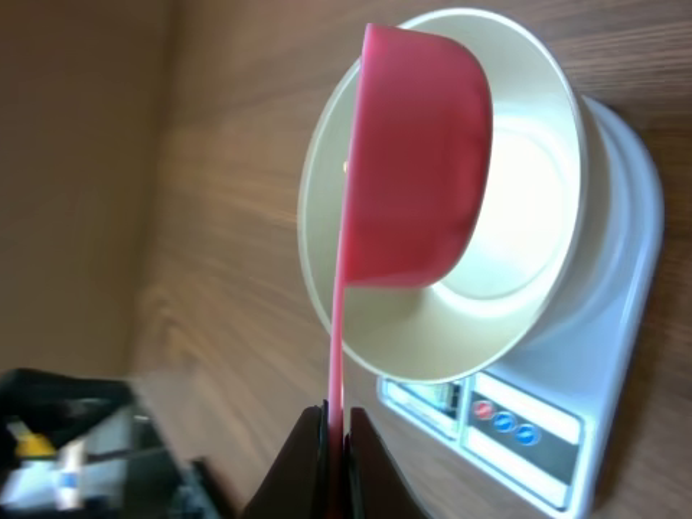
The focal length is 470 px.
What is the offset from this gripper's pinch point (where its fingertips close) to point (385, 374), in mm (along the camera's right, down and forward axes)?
(21, 19, 125)

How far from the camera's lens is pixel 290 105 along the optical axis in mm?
499

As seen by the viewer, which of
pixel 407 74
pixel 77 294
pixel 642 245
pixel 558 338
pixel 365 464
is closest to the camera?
pixel 365 464

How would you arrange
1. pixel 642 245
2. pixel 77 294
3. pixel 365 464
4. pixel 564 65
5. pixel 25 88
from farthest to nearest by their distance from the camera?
pixel 77 294 > pixel 25 88 > pixel 564 65 > pixel 642 245 > pixel 365 464

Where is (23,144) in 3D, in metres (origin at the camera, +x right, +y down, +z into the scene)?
(-0.541, -0.192, 0.767)

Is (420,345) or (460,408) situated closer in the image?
(420,345)

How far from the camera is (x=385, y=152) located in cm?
9.4

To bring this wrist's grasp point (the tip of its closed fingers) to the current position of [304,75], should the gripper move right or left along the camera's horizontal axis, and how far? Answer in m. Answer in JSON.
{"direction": "left", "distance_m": 0.040}

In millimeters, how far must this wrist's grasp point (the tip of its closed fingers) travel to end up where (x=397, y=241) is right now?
41

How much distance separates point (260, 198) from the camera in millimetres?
542

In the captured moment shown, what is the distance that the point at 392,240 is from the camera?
0.097 meters

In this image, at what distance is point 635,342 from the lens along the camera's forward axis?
23.1cm

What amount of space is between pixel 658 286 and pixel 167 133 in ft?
2.634

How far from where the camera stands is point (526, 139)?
232mm

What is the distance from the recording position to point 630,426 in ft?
0.758

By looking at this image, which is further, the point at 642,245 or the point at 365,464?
the point at 642,245

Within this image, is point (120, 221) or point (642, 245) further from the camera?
point (120, 221)

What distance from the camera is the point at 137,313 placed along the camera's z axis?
93.0cm

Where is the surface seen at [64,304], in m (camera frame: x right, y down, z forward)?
(-0.536, 0.086, 0.873)

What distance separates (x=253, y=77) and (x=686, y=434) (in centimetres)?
54.4

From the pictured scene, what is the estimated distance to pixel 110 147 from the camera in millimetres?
842

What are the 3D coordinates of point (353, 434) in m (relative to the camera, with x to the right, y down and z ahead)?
(0.001, 0.029, 0.077)

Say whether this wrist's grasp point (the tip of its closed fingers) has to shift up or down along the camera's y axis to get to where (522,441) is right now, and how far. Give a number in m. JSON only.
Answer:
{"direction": "down", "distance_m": 0.065}

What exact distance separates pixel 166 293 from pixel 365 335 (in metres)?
0.622

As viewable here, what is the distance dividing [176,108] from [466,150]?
80.7 centimetres

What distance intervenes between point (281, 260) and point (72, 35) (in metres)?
0.599

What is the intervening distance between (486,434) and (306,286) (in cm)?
23.4
